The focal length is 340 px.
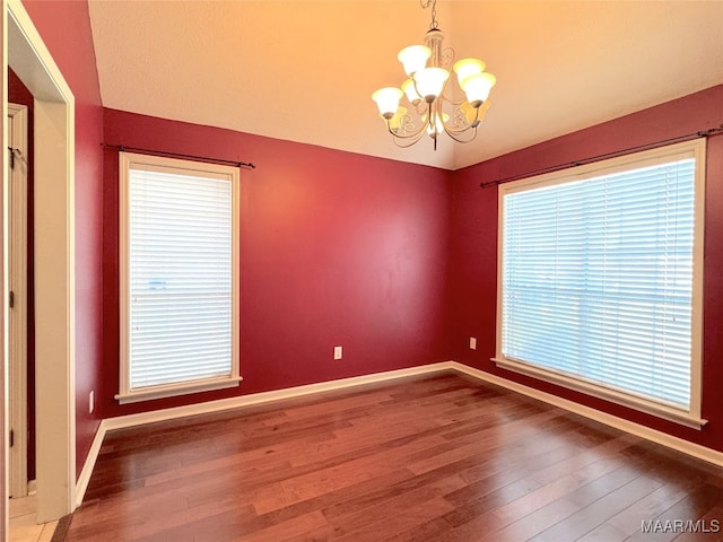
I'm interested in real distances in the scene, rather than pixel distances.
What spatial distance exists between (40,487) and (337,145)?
10.6 ft

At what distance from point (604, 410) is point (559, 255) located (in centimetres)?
135

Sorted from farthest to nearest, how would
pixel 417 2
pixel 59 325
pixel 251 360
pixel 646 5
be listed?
pixel 251 360
pixel 417 2
pixel 646 5
pixel 59 325

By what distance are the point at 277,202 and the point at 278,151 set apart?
477 mm

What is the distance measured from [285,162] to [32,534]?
292 centimetres

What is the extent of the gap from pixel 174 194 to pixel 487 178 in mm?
3136

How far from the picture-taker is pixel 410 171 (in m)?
3.98

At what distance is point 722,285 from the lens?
223cm

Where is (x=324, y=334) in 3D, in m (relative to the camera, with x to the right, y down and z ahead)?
(-0.37, 0.65, 3.48)

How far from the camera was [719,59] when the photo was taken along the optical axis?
2.10 metres

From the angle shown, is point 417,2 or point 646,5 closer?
point 646,5

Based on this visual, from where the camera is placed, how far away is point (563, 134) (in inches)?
122

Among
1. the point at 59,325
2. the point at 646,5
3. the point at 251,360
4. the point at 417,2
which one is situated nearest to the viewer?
the point at 59,325

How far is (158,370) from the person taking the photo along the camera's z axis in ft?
9.08

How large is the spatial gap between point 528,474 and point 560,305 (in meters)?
1.64

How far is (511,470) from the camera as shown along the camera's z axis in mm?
2154

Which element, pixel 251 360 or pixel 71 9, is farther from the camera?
pixel 251 360

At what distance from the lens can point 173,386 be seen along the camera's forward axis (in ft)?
9.16

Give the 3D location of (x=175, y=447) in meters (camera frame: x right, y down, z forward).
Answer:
(-1.29, 1.22, 2.38)

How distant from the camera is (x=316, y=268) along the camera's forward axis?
3.43 metres

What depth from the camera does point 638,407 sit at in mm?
2600

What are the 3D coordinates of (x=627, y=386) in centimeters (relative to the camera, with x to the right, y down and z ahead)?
(208, 90, 268)
